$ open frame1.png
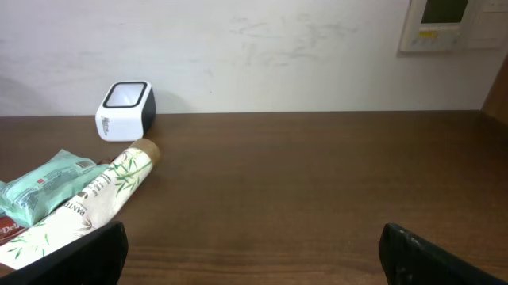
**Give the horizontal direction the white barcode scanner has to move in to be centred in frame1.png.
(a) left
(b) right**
(b)

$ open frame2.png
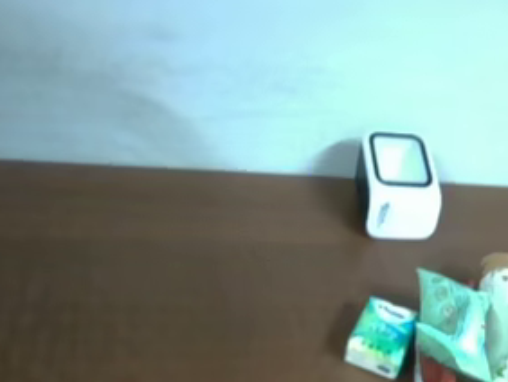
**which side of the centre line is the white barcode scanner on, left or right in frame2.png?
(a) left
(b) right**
(b)

